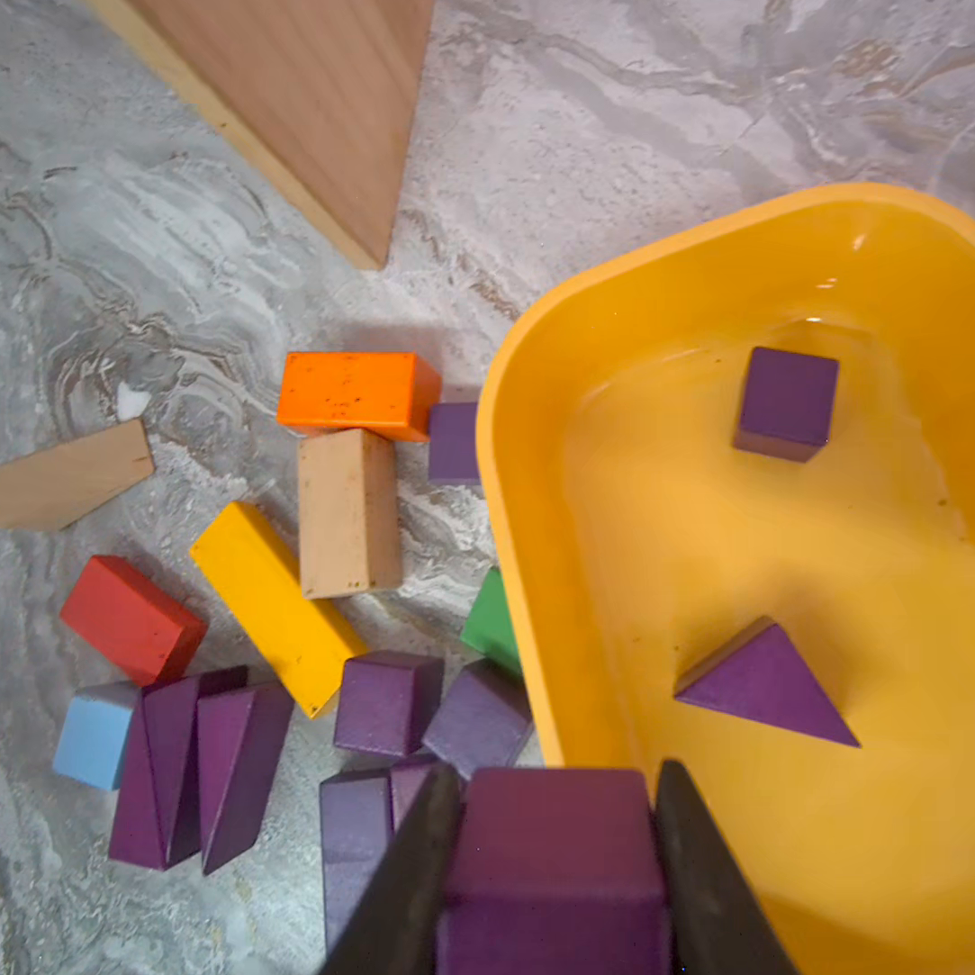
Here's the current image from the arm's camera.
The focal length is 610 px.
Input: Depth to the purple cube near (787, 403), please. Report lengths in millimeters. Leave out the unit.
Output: 207
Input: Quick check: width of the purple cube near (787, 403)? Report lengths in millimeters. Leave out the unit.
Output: 30
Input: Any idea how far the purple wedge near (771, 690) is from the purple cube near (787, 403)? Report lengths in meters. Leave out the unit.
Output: 0.087
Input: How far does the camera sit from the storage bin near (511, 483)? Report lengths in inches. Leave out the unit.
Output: 7.8
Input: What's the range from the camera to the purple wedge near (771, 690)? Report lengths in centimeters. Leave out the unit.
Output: 19.2
